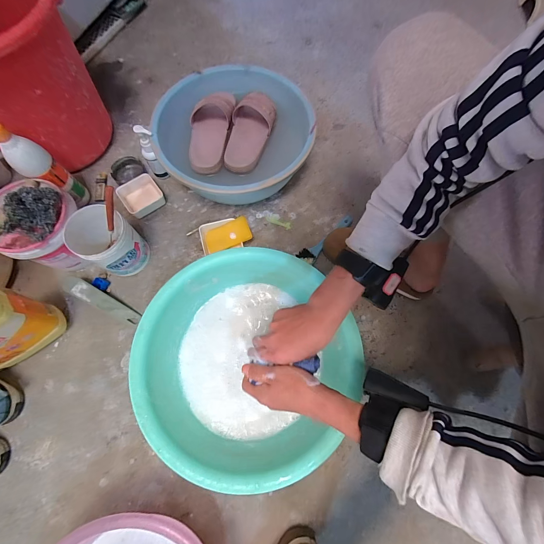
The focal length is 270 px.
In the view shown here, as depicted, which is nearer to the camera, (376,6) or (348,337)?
(348,337)

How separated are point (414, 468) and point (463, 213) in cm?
29.7

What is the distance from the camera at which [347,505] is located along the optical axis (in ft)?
1.583

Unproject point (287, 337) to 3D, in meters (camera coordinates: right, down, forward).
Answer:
(0.020, 0.085, 0.343)

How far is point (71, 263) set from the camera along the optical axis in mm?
579

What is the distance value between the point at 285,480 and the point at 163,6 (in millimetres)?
1427

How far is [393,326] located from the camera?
1.895 ft

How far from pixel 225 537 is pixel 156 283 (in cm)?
49.2

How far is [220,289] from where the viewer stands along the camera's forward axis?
55.6cm

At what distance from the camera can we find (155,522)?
0.389 m

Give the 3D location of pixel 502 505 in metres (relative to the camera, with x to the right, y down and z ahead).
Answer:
(0.170, 0.171, 0.195)

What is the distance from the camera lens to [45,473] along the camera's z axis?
0.490m

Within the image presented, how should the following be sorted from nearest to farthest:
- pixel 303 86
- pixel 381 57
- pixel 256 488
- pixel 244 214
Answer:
1. pixel 381 57
2. pixel 256 488
3. pixel 244 214
4. pixel 303 86

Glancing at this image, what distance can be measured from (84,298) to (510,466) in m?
0.686

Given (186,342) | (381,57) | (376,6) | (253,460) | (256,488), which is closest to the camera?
(381,57)

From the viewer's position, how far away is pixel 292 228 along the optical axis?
2.124ft

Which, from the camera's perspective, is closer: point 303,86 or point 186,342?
point 186,342

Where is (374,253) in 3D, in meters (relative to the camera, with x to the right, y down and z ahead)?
(0.117, -0.021, 0.303)

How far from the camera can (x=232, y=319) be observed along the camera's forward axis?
54.5 centimetres

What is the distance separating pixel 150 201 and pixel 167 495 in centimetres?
62.7

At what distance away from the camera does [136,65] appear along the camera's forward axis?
2.834 feet

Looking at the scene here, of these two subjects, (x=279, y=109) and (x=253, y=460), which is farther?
(x=279, y=109)

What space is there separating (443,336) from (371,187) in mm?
393
